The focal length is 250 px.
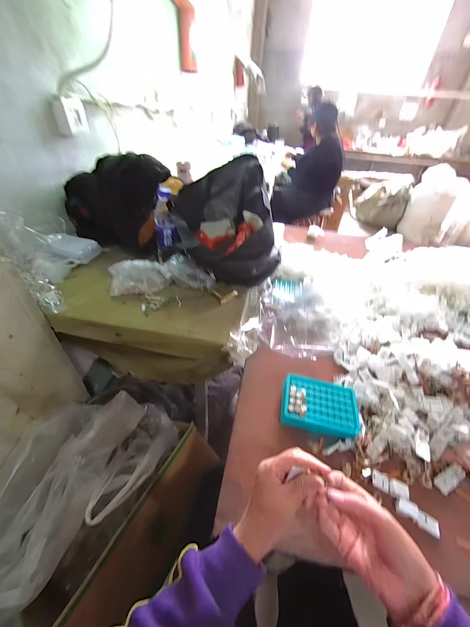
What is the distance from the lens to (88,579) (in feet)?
1.524

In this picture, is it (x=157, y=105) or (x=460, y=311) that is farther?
(x=157, y=105)

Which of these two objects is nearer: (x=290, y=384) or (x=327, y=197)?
(x=290, y=384)

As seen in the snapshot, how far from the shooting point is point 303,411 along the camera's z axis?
0.451 meters

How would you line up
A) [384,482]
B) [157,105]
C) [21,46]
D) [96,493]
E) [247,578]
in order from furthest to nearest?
[157,105] > [21,46] > [96,493] > [384,482] > [247,578]

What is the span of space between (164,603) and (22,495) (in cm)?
48.3

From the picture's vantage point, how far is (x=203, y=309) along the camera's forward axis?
0.653 meters

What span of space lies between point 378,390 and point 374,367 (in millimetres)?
55

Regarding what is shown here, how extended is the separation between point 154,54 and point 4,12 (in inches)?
35.74

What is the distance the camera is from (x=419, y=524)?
1.192 feet

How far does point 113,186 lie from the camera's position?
81.4cm

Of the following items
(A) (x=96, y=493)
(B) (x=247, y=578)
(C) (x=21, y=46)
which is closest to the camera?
(B) (x=247, y=578)

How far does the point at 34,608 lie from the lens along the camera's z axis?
1.612 feet

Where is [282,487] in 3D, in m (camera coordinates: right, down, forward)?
(0.055, 0.203, 0.295)

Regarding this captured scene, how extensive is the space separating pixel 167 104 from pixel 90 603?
6.600 feet

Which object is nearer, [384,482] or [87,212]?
[384,482]

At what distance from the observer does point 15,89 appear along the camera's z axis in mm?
663

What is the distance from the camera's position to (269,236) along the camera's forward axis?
0.642 meters

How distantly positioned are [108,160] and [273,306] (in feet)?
2.221

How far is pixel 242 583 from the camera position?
0.954 ft

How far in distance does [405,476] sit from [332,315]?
0.378 m

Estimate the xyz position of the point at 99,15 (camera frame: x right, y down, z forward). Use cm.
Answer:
(-48.4, -106.7, 90.5)

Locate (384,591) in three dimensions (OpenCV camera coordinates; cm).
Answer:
(14.8, 27.4, 24.9)
